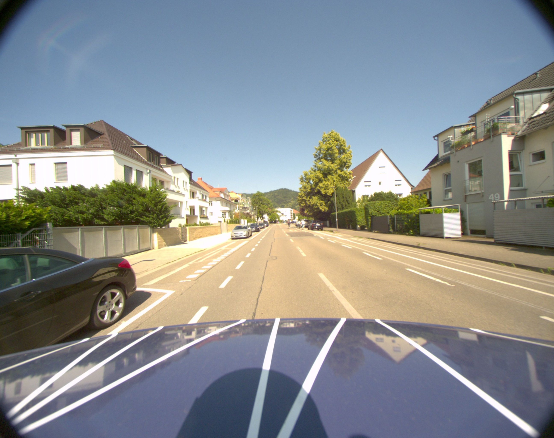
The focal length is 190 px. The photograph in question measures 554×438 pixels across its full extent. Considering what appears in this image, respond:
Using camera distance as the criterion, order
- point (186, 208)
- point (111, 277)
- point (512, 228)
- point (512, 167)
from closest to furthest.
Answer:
point (111, 277), point (512, 228), point (512, 167), point (186, 208)

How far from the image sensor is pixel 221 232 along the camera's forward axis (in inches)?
1065

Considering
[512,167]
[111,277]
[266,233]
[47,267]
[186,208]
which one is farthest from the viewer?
[186,208]

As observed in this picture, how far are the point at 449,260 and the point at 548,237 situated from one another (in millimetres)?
3376

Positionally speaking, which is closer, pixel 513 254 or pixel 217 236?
pixel 513 254

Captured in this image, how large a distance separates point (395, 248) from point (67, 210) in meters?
19.7

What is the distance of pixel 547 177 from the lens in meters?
10.8

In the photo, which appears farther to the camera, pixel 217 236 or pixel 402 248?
pixel 217 236

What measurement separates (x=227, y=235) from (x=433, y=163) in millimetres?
23362

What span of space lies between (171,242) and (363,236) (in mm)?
16839

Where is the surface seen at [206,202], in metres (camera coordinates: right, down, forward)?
(-12.52, -3.25, 33.93)

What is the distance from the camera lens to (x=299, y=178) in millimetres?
39927

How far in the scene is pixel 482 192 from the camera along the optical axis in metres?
13.0

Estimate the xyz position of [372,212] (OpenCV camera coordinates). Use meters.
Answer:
(10.13, -0.95, 20.90)

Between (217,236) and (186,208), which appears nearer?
(217,236)

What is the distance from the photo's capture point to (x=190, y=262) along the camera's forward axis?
8.95 meters

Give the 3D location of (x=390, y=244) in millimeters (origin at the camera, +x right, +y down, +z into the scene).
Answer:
(7351, 1511, 12741)

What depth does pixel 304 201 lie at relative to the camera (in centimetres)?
3955

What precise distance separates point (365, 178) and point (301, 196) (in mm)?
13400

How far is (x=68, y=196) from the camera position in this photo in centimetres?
1126

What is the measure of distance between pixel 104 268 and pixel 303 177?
38.4 m

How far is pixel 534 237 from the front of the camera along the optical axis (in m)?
7.76

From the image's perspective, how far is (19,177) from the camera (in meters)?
16.5
